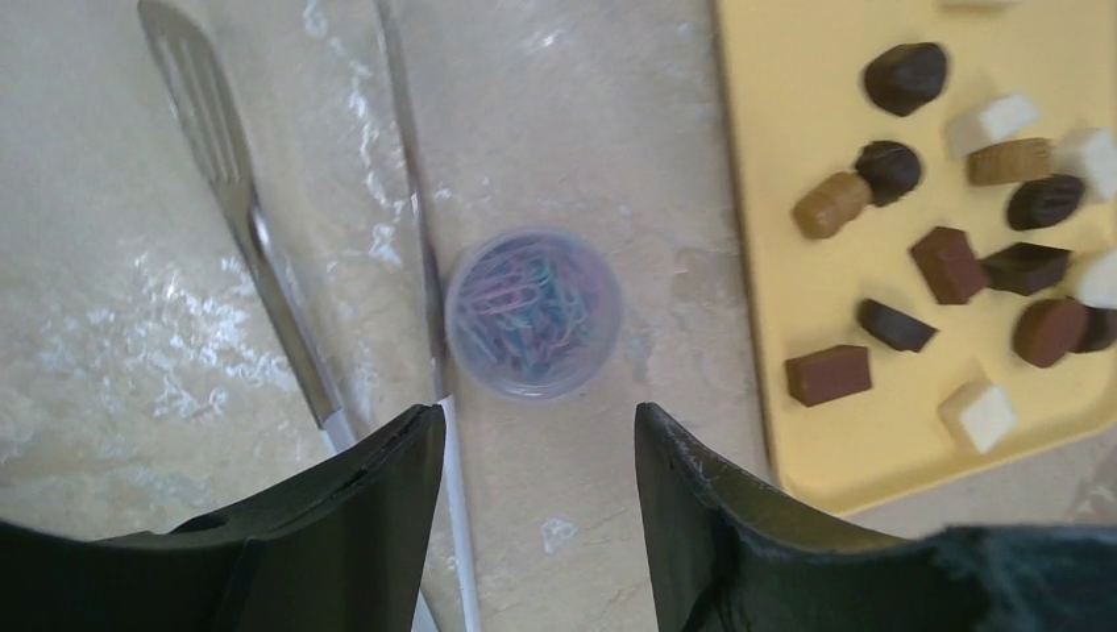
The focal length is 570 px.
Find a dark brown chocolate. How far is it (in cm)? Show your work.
Location: (827, 374)
Opposite edges: (787, 386), (868, 363)
Size in the image = sqrt((868 - 787)^2 + (386 - 363)^2) = 84 px
Actual size: about 3.7 cm
Depth = focal length * actual size / size in the image = 570 * 3.7 / 84 = 25.1 cm
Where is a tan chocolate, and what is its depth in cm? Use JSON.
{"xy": [1017, 161], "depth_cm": 25.0}
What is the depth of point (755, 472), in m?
0.275
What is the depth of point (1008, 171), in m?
0.254
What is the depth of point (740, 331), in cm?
26.2
